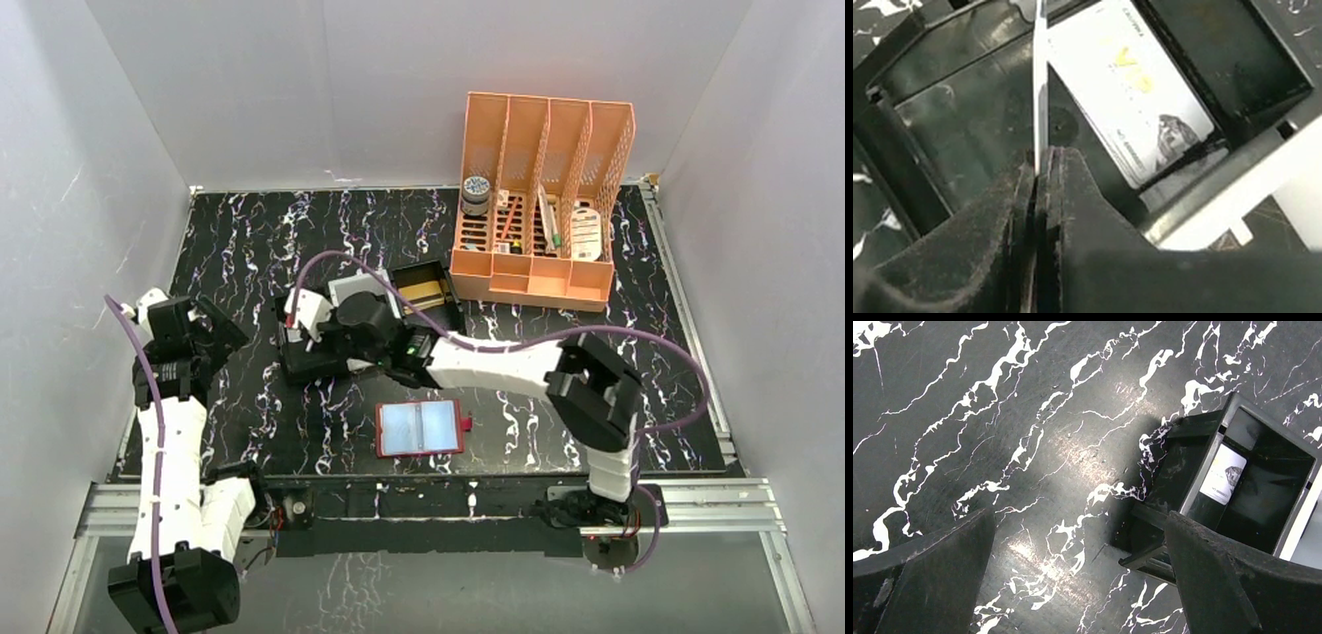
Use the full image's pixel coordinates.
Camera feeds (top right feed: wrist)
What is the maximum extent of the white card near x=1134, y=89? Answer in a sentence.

That's around 9.2 cm.

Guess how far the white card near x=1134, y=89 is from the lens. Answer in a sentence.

It's roughly 32.9 cm from the lens.

